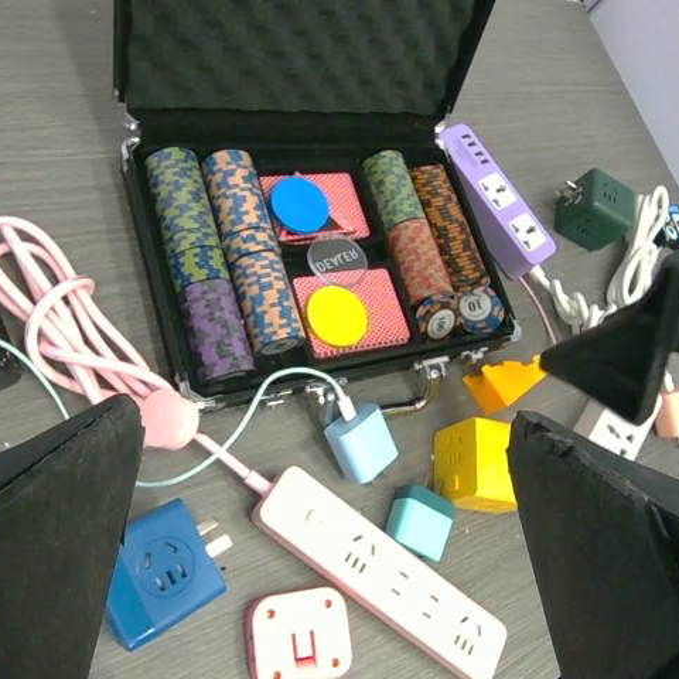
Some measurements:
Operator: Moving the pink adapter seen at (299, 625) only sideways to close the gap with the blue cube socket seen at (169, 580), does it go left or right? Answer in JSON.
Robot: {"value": "left"}
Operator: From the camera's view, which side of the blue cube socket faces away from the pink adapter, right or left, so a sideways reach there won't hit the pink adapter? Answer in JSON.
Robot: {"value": "left"}
